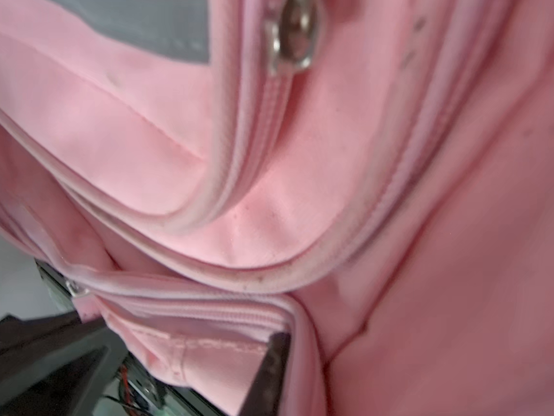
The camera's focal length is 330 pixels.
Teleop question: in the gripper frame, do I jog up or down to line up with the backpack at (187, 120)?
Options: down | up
up
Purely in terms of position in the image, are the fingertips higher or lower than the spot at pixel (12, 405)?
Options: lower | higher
higher
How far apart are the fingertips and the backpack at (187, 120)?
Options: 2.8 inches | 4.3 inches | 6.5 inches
2.8 inches
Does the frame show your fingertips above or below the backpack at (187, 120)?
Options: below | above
below
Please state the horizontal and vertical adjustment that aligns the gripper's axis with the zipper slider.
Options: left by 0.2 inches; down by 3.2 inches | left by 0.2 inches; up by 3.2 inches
left by 0.2 inches; up by 3.2 inches
